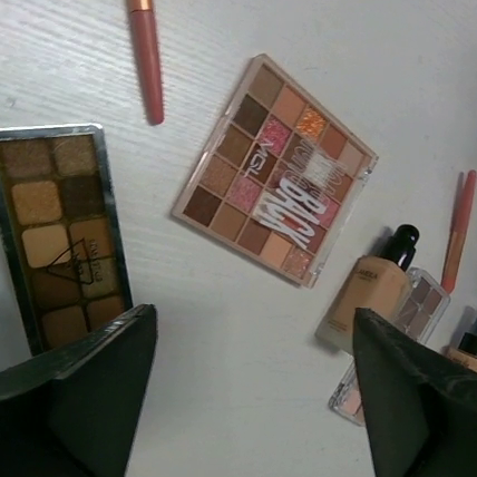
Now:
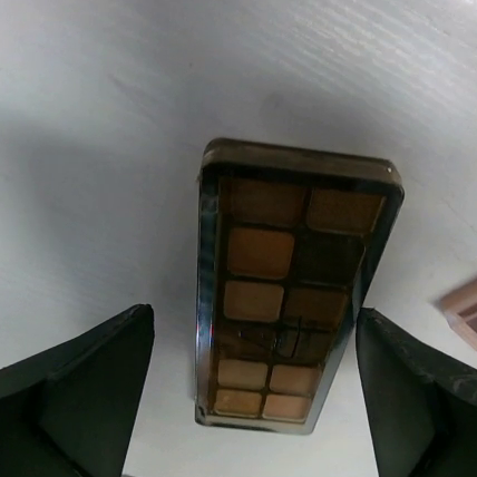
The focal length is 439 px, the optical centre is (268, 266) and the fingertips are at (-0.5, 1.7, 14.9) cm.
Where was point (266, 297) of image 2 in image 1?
[54, 238]
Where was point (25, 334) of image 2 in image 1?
out of view
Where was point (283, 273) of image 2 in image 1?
[58, 214]
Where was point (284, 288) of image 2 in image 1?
[64, 226]
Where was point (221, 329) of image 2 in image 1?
[32, 275]
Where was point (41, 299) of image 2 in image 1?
out of view
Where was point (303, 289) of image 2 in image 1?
[78, 223]
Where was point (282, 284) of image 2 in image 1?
[61, 224]
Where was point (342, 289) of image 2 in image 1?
[103, 216]
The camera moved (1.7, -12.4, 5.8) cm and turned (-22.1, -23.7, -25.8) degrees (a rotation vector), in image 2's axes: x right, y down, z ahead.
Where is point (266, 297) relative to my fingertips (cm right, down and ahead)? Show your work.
In image 1: (54, 238)
Lens distortion: small
Without the rotation = (54, 238) rotated by (22.1, 23.7, 25.8) degrees = (306, 13)
Disparity in y = 13 - 297 = -284 px
Pixels from centre = 13 - 266 = -253 px
Depth = (focal length * move down - pixels from centre * move ahead) / disparity = (439 * (-12.4) - (-253) * 5.8) / (-284) = (-5443.6 - (-1467.4)) / (-284) = -3976.2 / (-284) = 14.0 cm
Right of the camera = (x - centre x) * depth / focal length = (266 - 268) * 14.0 / 439 = -0.1 cm
Down from the camera = (y - centre y) * depth / focal length = (297 - 266) * 14.0 / 439 = 1.0 cm
Offset = (right, down, depth) - fingertips = (-0.1, 1.0, 14.0) - (-0.5, 1.7, 14.9) = (0.4, -0.7, -0.9) cm
If I closed now, would that point be between the fingertips? maybe
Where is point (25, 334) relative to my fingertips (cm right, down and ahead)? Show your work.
In image 1: out of view, so can't triangulate
Estimated depth: about 17.1 cm
Right of the camera = (x - centre x) * depth / focal length = (25 - 268) * 17.1 / 439 = -9.5 cm
Down from the camera = (y - centre y) * depth / focal length = (334 - 266) * 17.1 / 439 = 2.6 cm
Offset = (right, down, depth) - fingertips = (-9.5, 2.6, 17.1) - (-0.5, 1.7, 14.9) = (-9.0, 0.9, 2.2) cm
If I closed now, would that point be between the fingertips? no
